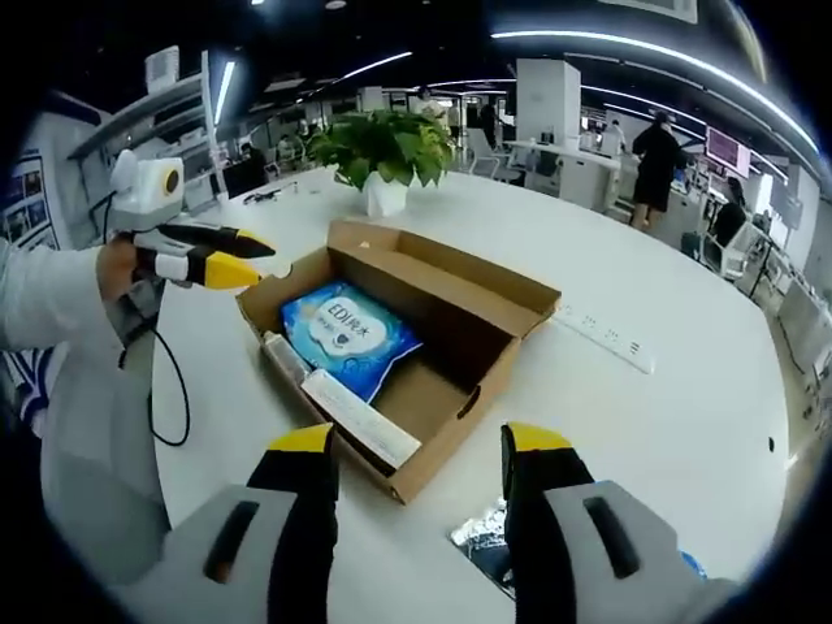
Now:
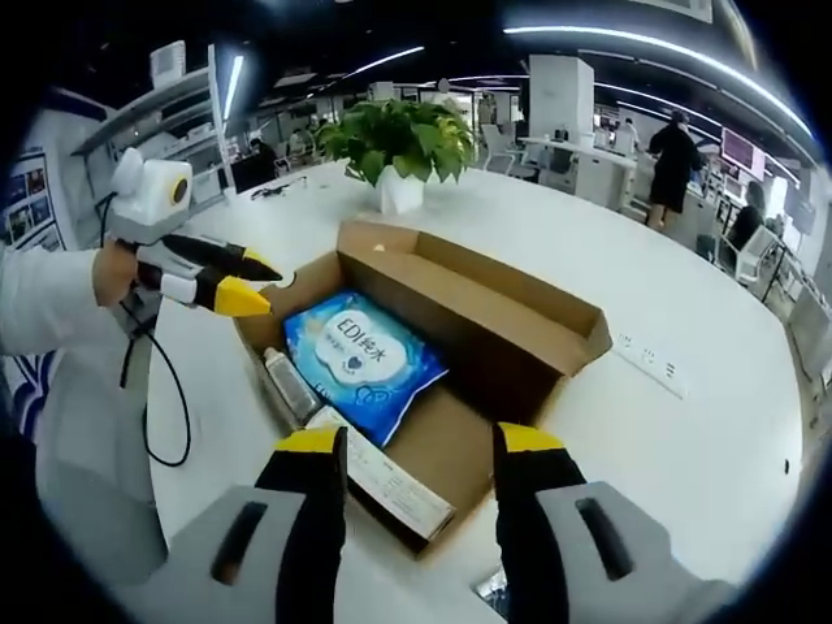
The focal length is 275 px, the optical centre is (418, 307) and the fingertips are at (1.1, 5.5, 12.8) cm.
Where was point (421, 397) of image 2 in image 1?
[399, 364]
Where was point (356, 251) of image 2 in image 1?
[344, 246]
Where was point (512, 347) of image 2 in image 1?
[474, 318]
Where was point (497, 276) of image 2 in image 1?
[468, 267]
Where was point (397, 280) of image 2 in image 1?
[380, 269]
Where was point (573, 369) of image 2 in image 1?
[524, 333]
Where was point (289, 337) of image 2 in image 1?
[286, 320]
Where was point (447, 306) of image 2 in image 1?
[423, 289]
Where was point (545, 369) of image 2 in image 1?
[500, 334]
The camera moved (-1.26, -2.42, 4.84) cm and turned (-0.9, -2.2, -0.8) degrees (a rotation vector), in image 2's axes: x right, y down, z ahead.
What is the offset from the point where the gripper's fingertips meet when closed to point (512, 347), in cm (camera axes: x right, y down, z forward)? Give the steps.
In image 1: (474, 318)
Lens distortion: too large to triangulate
Depth by eye ~ 19.5 cm
Right of the camera ~ 7.1 cm
Down from the camera ~ 3.0 cm
Offset = (right, down, depth) - fingertips = (7.1, 3.0, 19.5) - (1.1, 5.5, 12.8) = (6.0, -2.5, 6.7) cm
If I closed now, would that point be between the fingertips? no
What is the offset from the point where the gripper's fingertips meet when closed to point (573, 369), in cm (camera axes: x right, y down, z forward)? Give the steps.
In image 1: (524, 333)
Lens distortion: too large to triangulate
Depth by eye ~ 16.9 cm
Right of the camera ~ 11.1 cm
Down from the camera ~ 4.4 cm
Offset = (right, down, depth) - fingertips = (11.1, 4.4, 16.9) - (1.1, 5.5, 12.8) = (10.0, -1.1, 4.1) cm
If I closed now, would that point be between the fingertips? no
